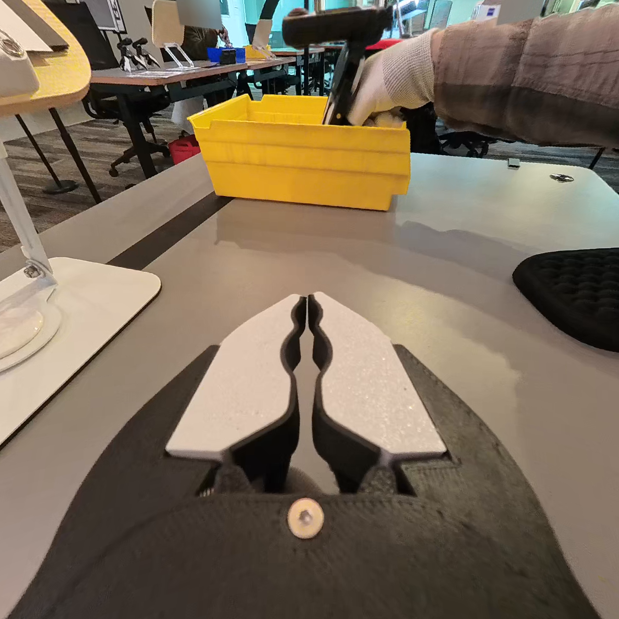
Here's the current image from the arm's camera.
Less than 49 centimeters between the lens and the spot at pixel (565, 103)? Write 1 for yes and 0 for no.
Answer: 1
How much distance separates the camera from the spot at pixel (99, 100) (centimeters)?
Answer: About 226.5 centimeters.
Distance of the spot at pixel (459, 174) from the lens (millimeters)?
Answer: It's 532 millimeters away.
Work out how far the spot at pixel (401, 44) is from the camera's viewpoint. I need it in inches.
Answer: The camera is 13.7 inches from the spot at pixel (401, 44).
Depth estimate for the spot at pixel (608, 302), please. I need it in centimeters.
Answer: I'd say 24.6 centimeters.
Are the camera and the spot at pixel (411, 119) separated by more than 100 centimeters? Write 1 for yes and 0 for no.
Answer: 1
